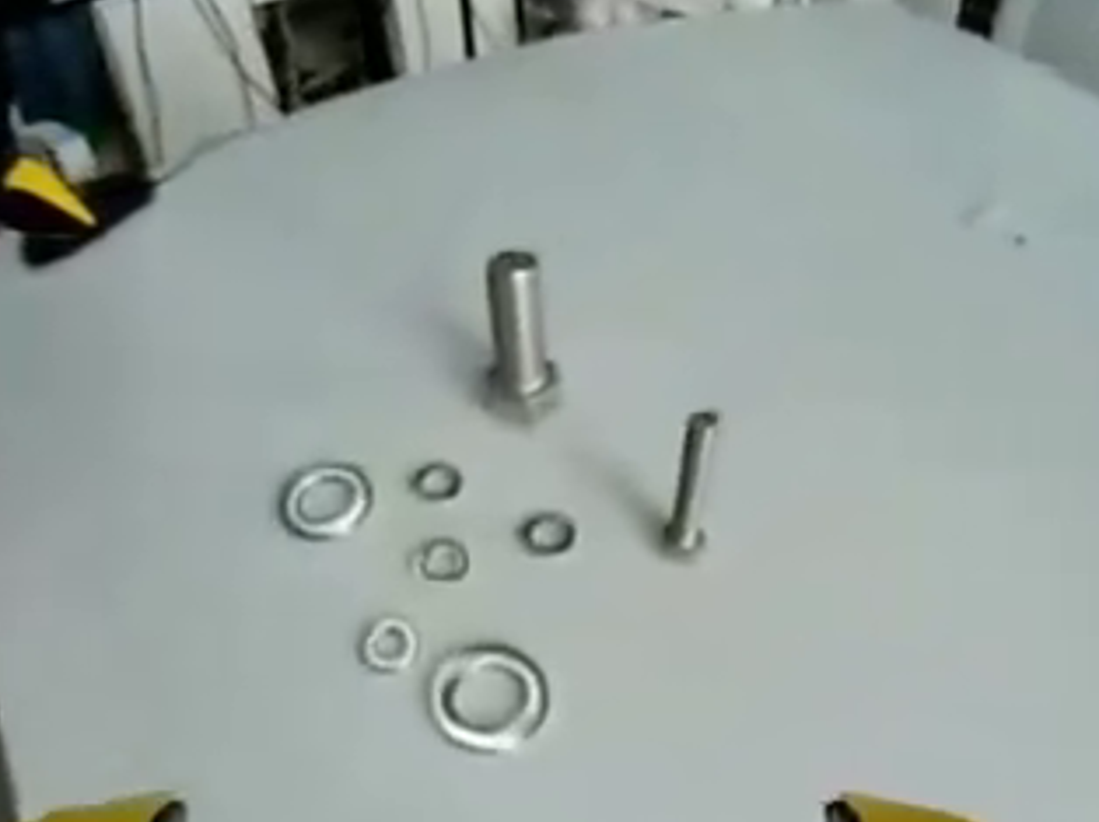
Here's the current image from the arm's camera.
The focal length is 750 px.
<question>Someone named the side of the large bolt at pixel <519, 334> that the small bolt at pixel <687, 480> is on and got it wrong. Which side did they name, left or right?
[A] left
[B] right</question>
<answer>A</answer>
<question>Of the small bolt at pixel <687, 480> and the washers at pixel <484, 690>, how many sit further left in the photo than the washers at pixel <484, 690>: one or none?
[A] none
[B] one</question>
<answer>A</answer>
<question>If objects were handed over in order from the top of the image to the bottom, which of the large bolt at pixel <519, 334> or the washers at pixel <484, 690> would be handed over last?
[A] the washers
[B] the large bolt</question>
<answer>A</answer>
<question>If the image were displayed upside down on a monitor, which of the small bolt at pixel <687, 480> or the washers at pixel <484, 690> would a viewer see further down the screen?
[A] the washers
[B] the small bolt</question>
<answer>B</answer>
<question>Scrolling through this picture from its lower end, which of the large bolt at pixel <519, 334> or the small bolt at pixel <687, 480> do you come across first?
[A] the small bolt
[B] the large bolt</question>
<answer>A</answer>
